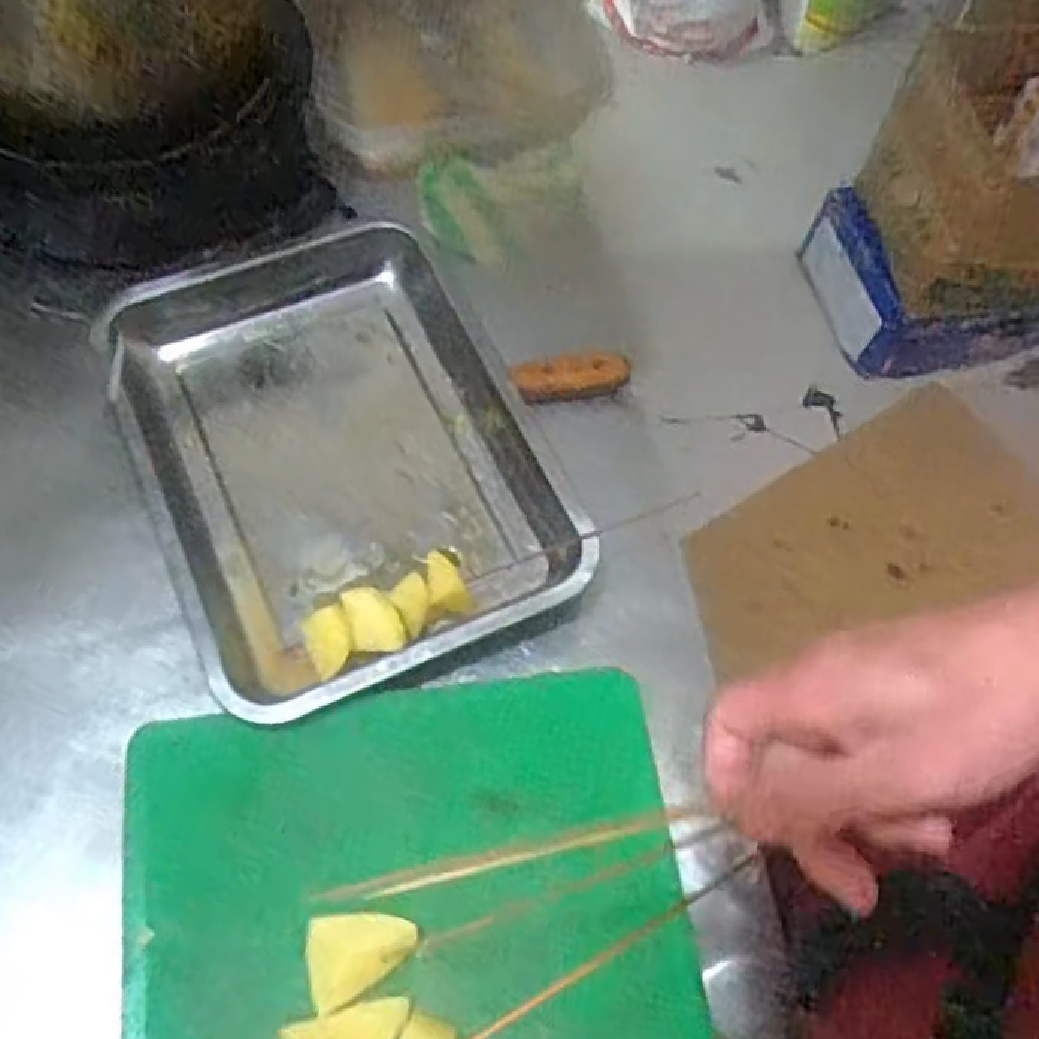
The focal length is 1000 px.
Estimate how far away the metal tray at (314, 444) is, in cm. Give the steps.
Edges: (256, 258), (423, 668)
True size: about 32.3 cm
Size in pixels = sqrt((423 - 256)^2 + (668 - 258)^2) = 443 px
Depth = focal length * true size / size in pixels = 1000 * 32.3 / 443 = 72.9 cm
